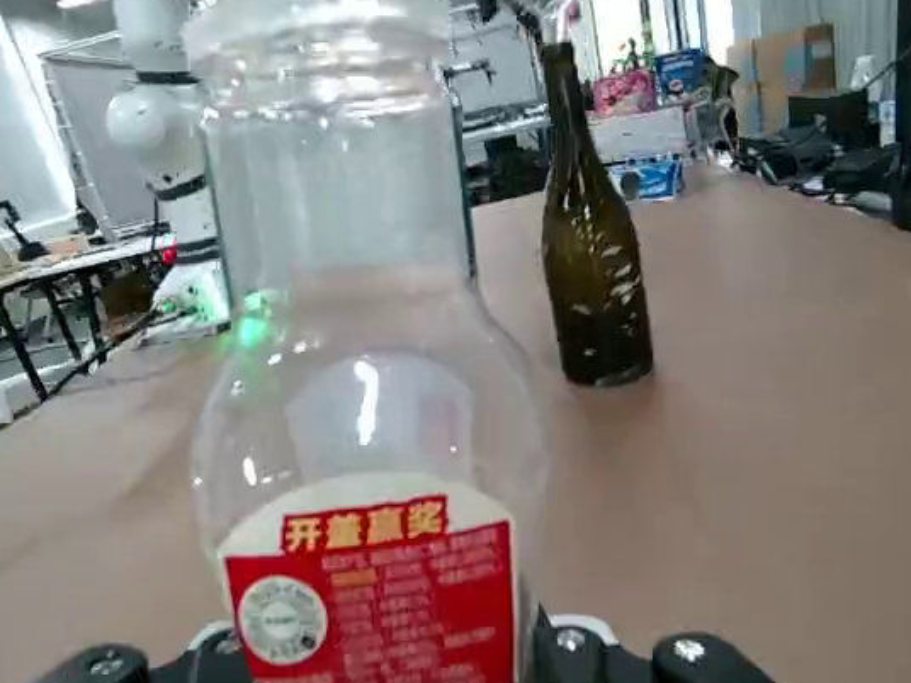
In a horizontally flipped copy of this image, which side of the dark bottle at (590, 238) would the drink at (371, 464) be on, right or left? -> Right.
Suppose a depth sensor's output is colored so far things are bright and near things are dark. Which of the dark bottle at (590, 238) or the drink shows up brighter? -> The dark bottle.
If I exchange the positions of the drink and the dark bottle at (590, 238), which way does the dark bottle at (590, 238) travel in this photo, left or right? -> Left.
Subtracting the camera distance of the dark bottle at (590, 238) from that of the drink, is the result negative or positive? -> Negative.
